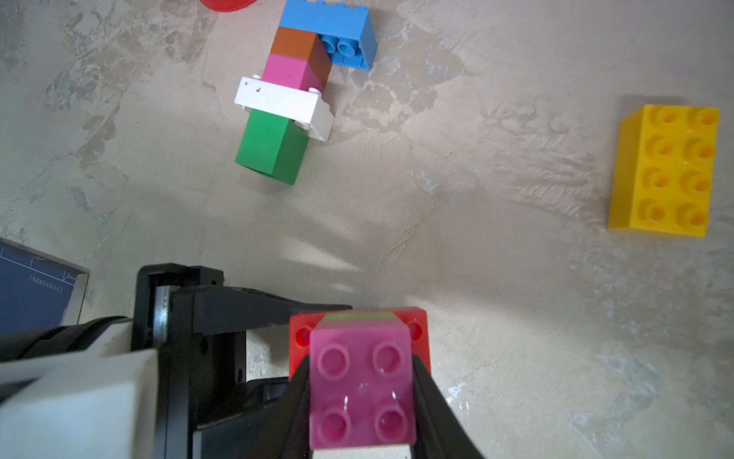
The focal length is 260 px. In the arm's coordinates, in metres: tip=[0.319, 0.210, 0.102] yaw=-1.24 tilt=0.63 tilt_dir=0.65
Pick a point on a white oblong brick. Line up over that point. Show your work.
White oblong brick: pixel (277, 99)
Where the gripper would land: (364, 374)
Error right in the image ≈ -0.075 m
Error up in the image ≈ 0.144 m
Image right, in the arm's axes = (cos(yaw), sin(yaw)) = (cos(-1.24), sin(-1.24)) = (0.325, -0.946)
Image up, in the arm's axes = (-sin(yaw), cos(yaw)) = (0.946, 0.325)
Move = error right · image right + error up · image up = -0.075 · (0.325, -0.946) + 0.144 · (0.946, 0.325) = (0.112, 0.118) m
Target = tip + move = (0.319, 0.210) + (0.112, 0.118) = (0.431, 0.328) m
Distance to move = √(0.112² + 0.118²) = 0.163 m
Lined up before moving (within 0.02 m)? 0.163 ≥ 0.02, so no
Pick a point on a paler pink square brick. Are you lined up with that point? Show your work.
Paler pink square brick: pixel (285, 71)
Where the gripper would land: (364, 374)
Error right in the image ≈ -0.069 m
Error up in the image ≈ 0.162 m
Image right, in the arm's axes = (cos(yaw), sin(yaw)) = (cos(-1.24), sin(-1.24)) = (0.325, -0.946)
Image up, in the arm's axes = (-sin(yaw), cos(yaw)) = (0.946, 0.325)
Move = error right · image right + error up · image up = -0.069 · (0.325, -0.946) + 0.162 · (0.946, 0.325) = (0.131, 0.118) m
Target = tip + move = (0.319, 0.210) + (0.131, 0.118) = (0.450, 0.328) m
Distance to move = √(0.131² + 0.118²) = 0.176 m
Lined up (within 0.02 m)? 0.176 ≥ 0.02, so no
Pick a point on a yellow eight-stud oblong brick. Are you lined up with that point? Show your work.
Yellow eight-stud oblong brick: pixel (667, 171)
Where the gripper would land: (364, 374)
Error right in the image ≈ 0.149 m
Error up in the image ≈ 0.084 m
Image right, in the arm's axes = (cos(yaw), sin(yaw)) = (cos(-1.24), sin(-1.24)) = (0.325, -0.946)
Image up, in the arm's axes = (-sin(yaw), cos(yaw)) = (0.946, 0.325)
Move = error right · image right + error up · image up = 0.149 · (0.325, -0.946) + 0.084 · (0.946, 0.325) = (0.128, -0.114) m
Target = tip + move = (0.319, 0.210) + (0.128, -0.114) = (0.447, 0.096) m
Distance to move = √(0.128² + (-0.114)²) = 0.171 m
Lined up (within 0.02 m)? 0.171 ≥ 0.02, so no
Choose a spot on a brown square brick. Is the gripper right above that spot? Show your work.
Brown square brick: pixel (294, 44)
Where the gripper would land: (364, 374)
Error right in the image ≈ -0.063 m
Error up in the image ≈ 0.180 m
Image right, in the arm's axes = (cos(yaw), sin(yaw)) = (cos(-1.24), sin(-1.24)) = (0.325, -0.946)
Image up, in the arm's axes = (-sin(yaw), cos(yaw)) = (0.946, 0.325)
Move = error right · image right + error up · image up = -0.063 · (0.325, -0.946) + 0.180 · (0.946, 0.325) = (0.150, 0.118) m
Target = tip + move = (0.319, 0.210) + (0.150, 0.118) = (0.469, 0.328) m
Distance to move = √(0.150² + 0.118²) = 0.191 m
Lined up (within 0.02 m)? 0.191 ≥ 0.02, so no
